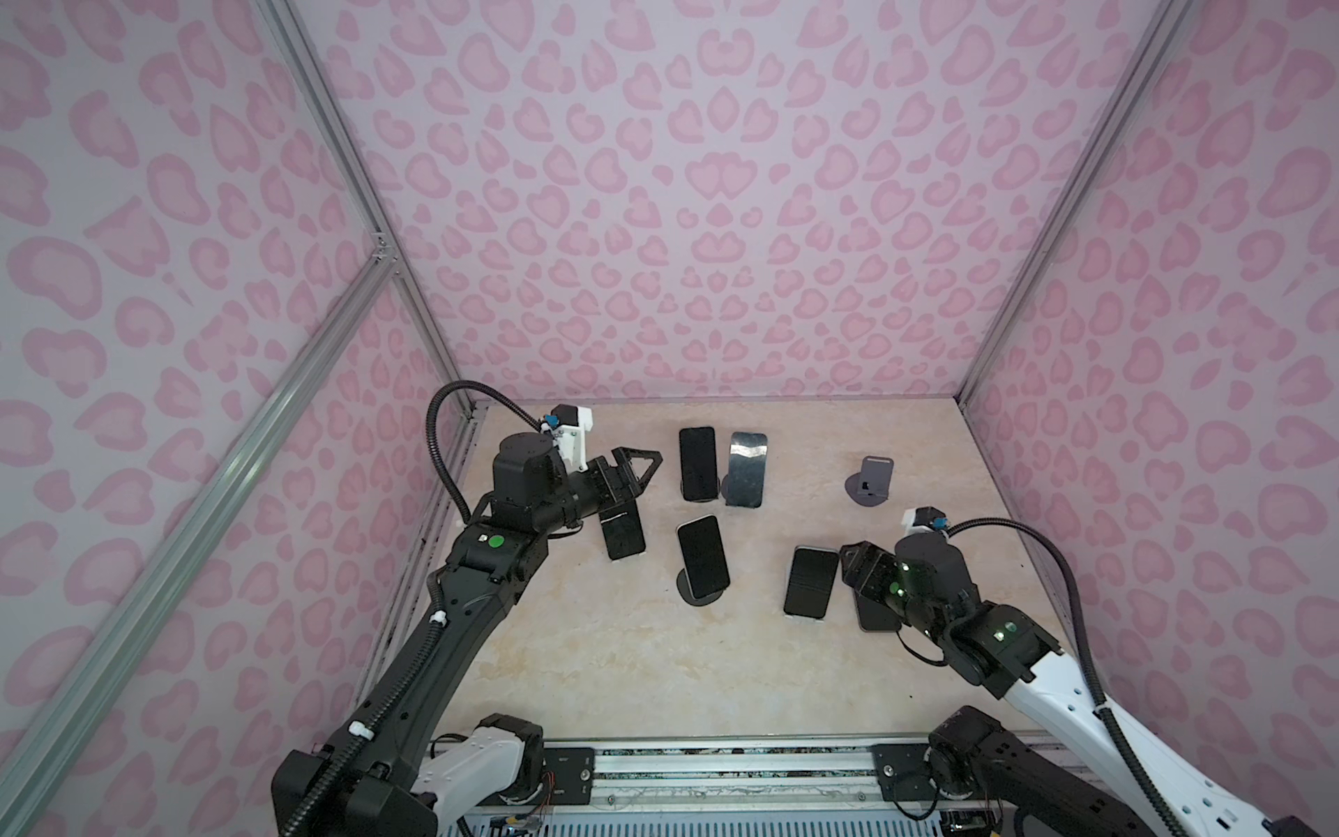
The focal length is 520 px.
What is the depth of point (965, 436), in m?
1.178
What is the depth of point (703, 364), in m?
1.187
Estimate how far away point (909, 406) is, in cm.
122.7
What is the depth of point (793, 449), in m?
1.145
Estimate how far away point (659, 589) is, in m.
0.935
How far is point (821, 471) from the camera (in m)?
1.109
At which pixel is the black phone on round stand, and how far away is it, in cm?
(701, 541), 83.7 cm
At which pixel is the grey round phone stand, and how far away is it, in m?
(870, 487), 1.027 m
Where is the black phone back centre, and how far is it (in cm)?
(698, 448), 99.5 cm
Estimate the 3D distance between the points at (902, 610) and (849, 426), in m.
0.602
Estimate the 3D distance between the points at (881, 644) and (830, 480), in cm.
34.2
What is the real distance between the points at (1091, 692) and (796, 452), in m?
0.700
